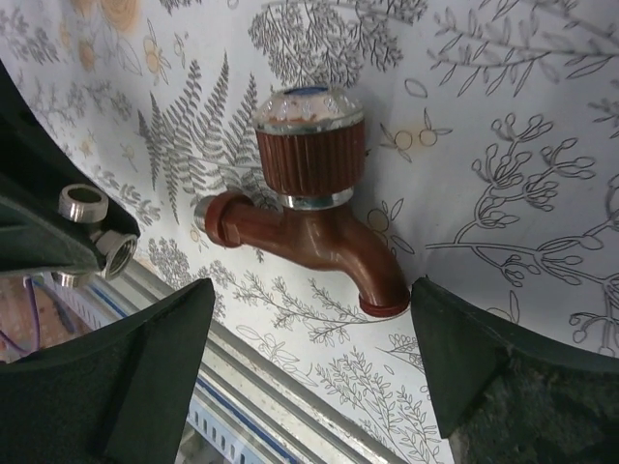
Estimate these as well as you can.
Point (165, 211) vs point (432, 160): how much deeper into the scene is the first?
With point (432, 160) set to zero depth, point (165, 211) sits at 11.3 centimeters.
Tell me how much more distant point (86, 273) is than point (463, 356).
Depth-wise, point (86, 273) exceeds point (463, 356) by 9.8 centimeters.
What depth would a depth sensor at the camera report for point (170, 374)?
The depth of point (170, 374) is 10.1 centimeters.
